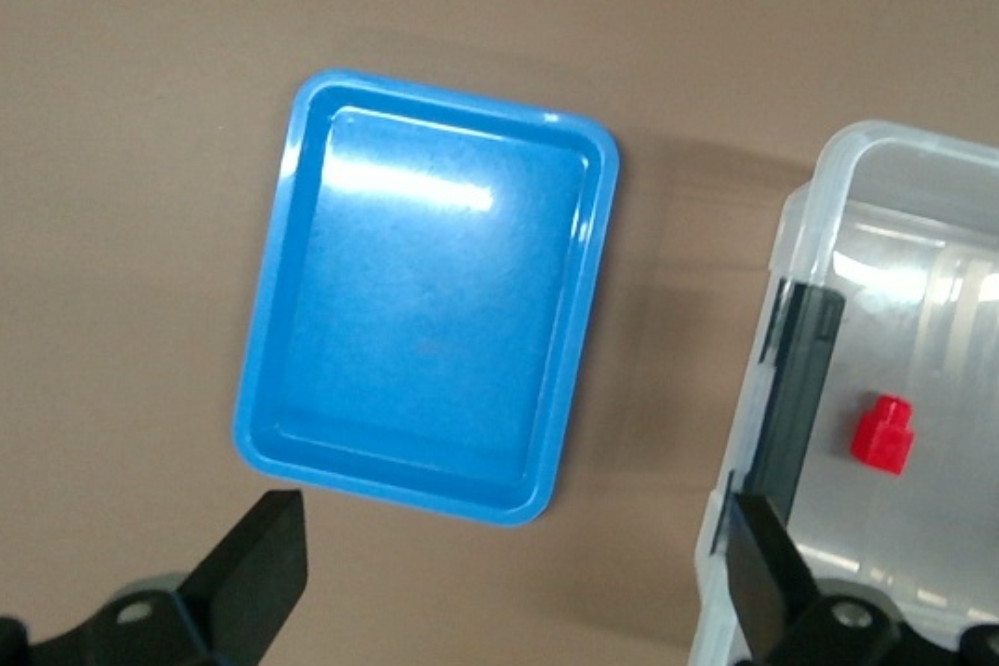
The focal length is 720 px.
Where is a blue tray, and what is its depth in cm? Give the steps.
Position in the image: (438, 231)
Edge pixels: (383, 497), (463, 95)
Apparent span = √((463 − 383)² + (497 − 95)²) = 410 px
True span ≈ 33.2 cm
Depth = focal length × true span ÷ apparent span = 720 × 33.2 ÷ 410 = 58.3 cm
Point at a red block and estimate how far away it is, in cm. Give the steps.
Position in the image: (884, 439)
Edge pixels: (874, 467), (897, 397)
Apparent span = √((897 − 874)² + (467 − 397)²) = 74 px
True span ≈ 5.8 cm
Depth = focal length × true span ÷ apparent span = 720 × 5.8 ÷ 74 = 56.4 cm
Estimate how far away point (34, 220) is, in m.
0.61
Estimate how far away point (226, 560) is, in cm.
12.2
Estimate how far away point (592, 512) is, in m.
0.61
